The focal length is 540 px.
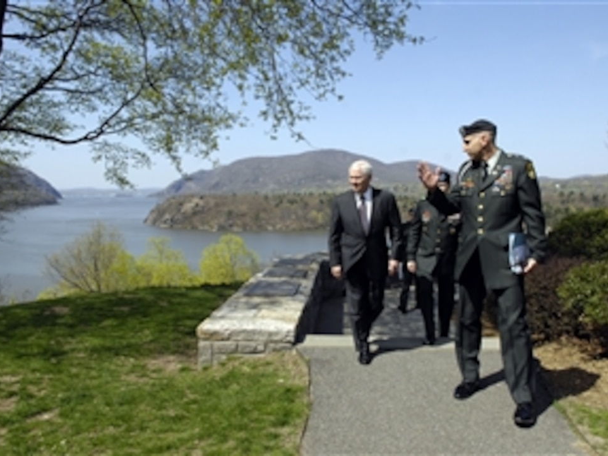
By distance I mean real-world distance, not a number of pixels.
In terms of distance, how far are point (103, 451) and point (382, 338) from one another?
3185 mm

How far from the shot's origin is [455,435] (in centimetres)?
386

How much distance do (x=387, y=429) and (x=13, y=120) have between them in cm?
1258

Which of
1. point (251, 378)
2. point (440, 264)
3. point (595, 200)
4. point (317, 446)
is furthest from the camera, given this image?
point (595, 200)

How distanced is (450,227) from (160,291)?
693cm

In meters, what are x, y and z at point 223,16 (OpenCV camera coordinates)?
(-1.39, -3.64, 9.31)

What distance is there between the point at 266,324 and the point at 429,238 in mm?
2236

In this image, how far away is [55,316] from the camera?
8.61m

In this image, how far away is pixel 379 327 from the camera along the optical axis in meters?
7.73

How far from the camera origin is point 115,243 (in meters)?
39.7

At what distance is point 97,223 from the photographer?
4160 centimetres

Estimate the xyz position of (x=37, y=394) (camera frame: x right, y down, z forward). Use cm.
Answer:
(-251, 157, 512)

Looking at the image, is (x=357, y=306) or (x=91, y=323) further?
(x=91, y=323)

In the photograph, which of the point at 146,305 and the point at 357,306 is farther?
the point at 146,305

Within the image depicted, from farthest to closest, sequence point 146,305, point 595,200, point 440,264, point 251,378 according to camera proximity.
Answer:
point 595,200 → point 146,305 → point 440,264 → point 251,378

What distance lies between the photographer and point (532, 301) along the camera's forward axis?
6.44 metres

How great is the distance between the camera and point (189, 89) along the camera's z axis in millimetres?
12253

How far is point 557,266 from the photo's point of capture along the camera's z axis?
6.53m

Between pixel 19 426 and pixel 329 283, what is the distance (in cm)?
670

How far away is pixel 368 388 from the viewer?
4.69 meters

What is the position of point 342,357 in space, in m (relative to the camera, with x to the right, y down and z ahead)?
(0.38, 1.28, 5.33)

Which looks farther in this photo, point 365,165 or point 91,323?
point 91,323

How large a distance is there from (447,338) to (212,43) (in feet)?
22.8
